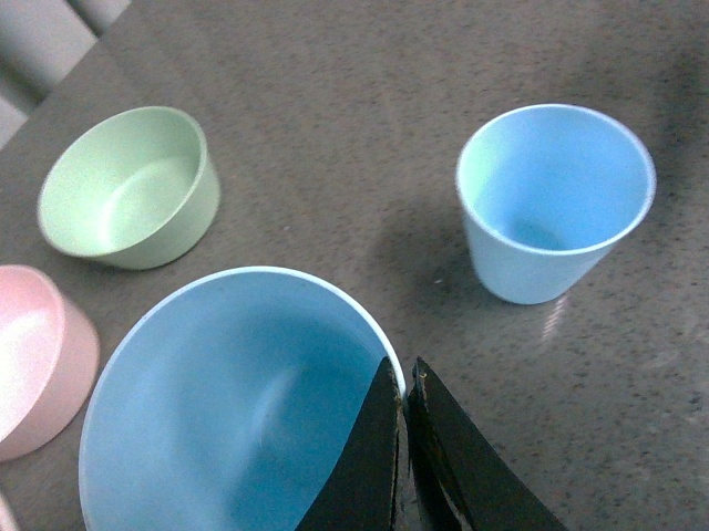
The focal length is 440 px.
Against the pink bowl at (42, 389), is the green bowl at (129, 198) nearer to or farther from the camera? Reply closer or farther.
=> farther
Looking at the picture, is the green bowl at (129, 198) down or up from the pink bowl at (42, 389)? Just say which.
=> up
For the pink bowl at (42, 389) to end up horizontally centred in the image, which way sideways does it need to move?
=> right
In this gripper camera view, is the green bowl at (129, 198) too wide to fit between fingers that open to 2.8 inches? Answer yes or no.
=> yes
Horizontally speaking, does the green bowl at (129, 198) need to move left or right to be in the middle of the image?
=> right
